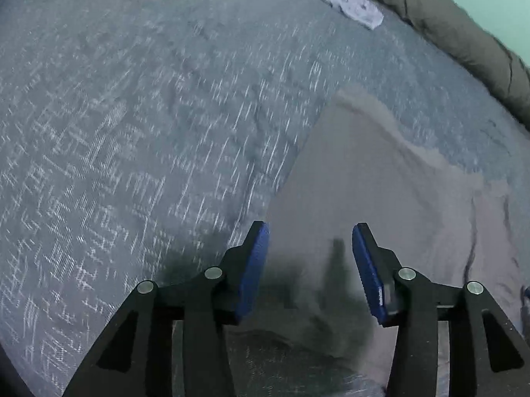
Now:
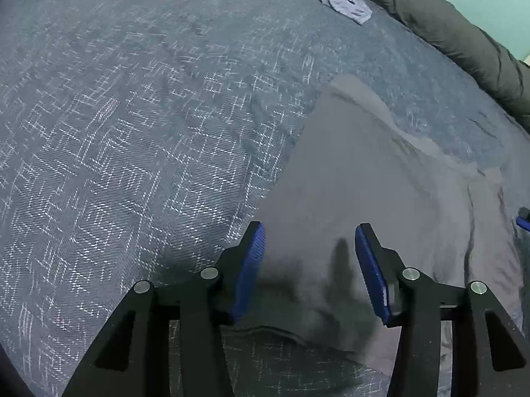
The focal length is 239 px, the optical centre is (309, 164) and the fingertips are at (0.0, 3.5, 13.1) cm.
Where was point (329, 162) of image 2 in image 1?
[332, 172]
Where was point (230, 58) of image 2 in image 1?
[238, 65]
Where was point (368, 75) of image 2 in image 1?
[376, 84]
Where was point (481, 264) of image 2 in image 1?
[481, 277]
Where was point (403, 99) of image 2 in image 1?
[410, 108]
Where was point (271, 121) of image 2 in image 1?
[275, 130]
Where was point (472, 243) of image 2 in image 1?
[472, 256]
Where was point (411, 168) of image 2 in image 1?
[415, 179]
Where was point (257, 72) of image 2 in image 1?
[264, 80]
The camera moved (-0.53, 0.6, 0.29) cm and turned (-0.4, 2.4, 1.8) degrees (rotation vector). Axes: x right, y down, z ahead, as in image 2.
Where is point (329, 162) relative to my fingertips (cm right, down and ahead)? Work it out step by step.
Match in image 1: (332, 172)
Lens distortion: small
Corrected for the turn = (332, 172) rotated by (0.4, -2.4, -1.8) degrees = (322, 170)
Shift in y = 170 - 162 = 8 px, too small to triangulate
Estimated depth: about 17.5 cm
Right of the camera = (x - centre x) * depth / focal length = (329 - 309) * 17.5 / 239 = 1.5 cm
Down from the camera = (y - centre y) * depth / focal length = (162 - 164) * 17.5 / 239 = -0.1 cm
Offset = (right, down, depth) - fingertips = (1.5, -0.1, 17.5) - (0.0, 3.5, 13.1) = (1.5, -3.6, 4.4) cm
Would the fingertips close on that exact spot? no
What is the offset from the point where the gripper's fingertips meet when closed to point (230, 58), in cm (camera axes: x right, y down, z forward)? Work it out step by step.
Match in image 1: (238, 65)
Lens distortion: too large to triangulate
Estimated depth: about 18.8 cm
Right of the camera: about -6.9 cm
Down from the camera: about -9.4 cm
Offset = (right, down, depth) - fingertips = (-6.9, -9.4, 18.8) - (0.0, 3.5, 13.1) = (-6.9, -12.9, 5.7) cm
Would the fingertips close on that exact spot? no
